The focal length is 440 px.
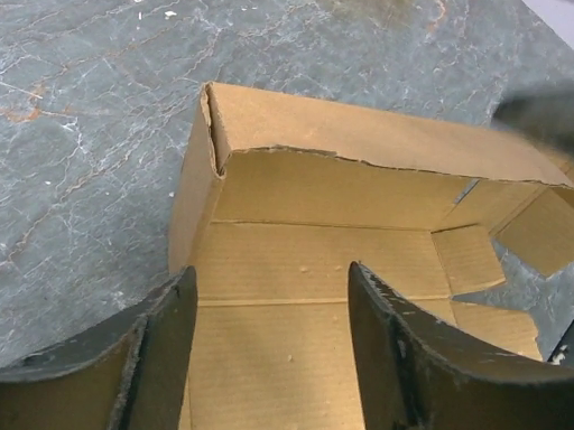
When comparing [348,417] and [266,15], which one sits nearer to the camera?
[348,417]

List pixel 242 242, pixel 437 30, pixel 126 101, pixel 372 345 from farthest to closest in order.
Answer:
1. pixel 437 30
2. pixel 126 101
3. pixel 242 242
4. pixel 372 345

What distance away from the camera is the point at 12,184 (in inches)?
8.50

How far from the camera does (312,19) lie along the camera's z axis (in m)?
0.385

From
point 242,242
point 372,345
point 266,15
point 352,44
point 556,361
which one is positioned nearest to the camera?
point 372,345

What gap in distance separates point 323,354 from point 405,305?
13.4 centimetres

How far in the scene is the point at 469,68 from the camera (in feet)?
1.462

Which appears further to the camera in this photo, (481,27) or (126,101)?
(481,27)

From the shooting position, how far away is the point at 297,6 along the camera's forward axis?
38.7 cm

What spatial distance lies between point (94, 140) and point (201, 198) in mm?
119

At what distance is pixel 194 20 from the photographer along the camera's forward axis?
12.87 inches

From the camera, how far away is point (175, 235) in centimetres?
20.8

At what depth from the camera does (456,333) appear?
90mm

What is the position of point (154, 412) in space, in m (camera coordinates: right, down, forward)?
(-0.028, 0.042, 0.091)

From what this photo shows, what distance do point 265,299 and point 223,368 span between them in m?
0.043

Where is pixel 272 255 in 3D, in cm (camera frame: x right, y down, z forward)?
(-0.8, 2.3, 24.9)

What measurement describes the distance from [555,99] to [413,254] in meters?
0.191

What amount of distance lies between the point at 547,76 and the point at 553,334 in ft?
1.100

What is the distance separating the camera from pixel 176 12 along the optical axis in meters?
0.324

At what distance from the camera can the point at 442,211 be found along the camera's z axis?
11.27 inches

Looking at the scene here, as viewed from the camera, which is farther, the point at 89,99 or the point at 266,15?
the point at 266,15

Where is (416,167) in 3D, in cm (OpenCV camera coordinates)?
(5.2, -1.9, 17.7)

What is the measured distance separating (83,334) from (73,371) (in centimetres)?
2.8
